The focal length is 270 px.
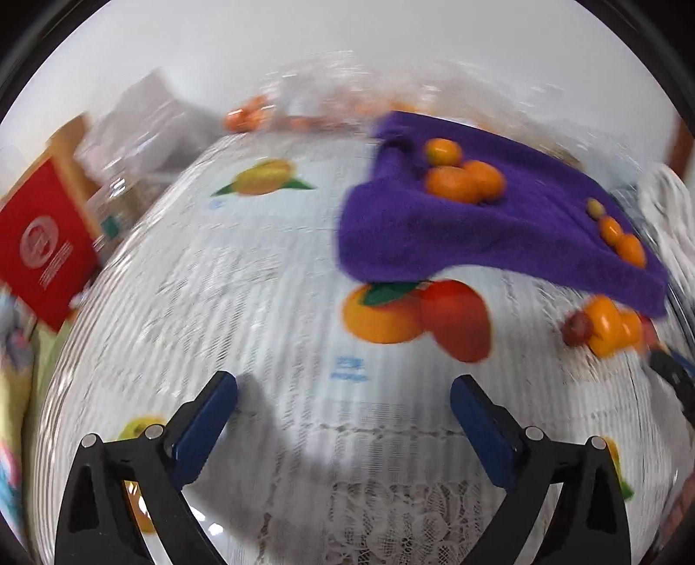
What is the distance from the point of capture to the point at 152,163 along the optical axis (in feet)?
0.967

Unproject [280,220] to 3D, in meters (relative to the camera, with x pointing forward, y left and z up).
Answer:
(0.177, 0.044, 0.057)

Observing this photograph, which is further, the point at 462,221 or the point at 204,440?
the point at 462,221

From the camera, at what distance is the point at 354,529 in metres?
0.074

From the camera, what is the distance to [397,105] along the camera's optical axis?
0.879 feet

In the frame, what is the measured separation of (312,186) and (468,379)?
18.1 cm

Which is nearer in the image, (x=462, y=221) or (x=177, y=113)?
(x=462, y=221)

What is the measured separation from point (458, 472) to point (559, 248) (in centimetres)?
15.0

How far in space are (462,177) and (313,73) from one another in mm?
248

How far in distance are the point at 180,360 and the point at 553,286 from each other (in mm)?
241

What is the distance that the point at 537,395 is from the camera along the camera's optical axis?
10.7 centimetres

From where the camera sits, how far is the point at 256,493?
0.082 m

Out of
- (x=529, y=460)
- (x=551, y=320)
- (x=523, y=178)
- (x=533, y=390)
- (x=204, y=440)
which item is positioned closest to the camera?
(x=529, y=460)

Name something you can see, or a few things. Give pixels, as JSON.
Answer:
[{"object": "red box", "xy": [43, 252]}]

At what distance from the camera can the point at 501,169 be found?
247 millimetres

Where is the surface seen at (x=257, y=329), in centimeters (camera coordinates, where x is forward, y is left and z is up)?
(12.7, 4.3, -1.4)

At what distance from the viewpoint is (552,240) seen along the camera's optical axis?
5.15 inches

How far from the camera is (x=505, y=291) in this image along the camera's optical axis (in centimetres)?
14.6
